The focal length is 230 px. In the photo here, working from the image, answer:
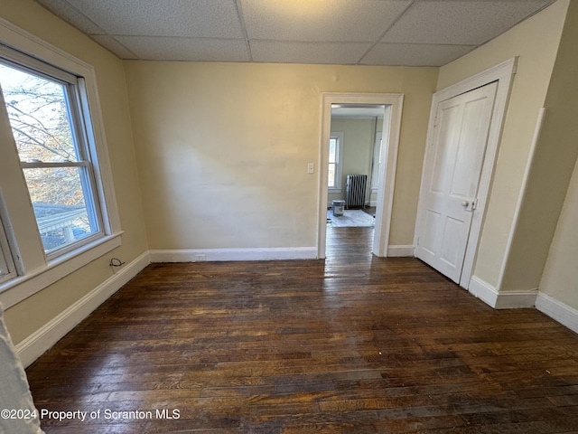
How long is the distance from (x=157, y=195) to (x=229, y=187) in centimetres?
92

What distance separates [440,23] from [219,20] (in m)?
1.79

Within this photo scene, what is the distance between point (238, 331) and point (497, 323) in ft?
7.15

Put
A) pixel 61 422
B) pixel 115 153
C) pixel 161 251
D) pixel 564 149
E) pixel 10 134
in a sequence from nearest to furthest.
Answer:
pixel 61 422 → pixel 10 134 → pixel 564 149 → pixel 115 153 → pixel 161 251

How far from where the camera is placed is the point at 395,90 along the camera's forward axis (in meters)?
2.84

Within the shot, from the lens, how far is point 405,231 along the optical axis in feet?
10.7

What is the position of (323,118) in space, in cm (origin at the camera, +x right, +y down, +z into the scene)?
(43, -121, 286)

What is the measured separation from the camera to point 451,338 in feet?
5.93

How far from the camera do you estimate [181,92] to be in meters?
2.71

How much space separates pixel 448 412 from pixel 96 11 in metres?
3.55

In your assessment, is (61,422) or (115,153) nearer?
(61,422)

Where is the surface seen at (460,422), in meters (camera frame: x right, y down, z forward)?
(0.91, 1.09, 1.23)

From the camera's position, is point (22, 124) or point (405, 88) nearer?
point (22, 124)

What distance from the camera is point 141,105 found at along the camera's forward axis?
2.72 metres

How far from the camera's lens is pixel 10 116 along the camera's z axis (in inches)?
60.2

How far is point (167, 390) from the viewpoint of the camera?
1402 millimetres

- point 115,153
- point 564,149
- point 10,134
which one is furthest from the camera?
point 115,153

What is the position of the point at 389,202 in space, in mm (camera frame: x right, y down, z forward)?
(1367, -202, 3150)

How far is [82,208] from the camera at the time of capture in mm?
2174

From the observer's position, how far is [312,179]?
9.98ft

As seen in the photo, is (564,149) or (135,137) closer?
(564,149)

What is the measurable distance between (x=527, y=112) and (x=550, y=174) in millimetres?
530

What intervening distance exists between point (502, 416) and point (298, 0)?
9.38ft
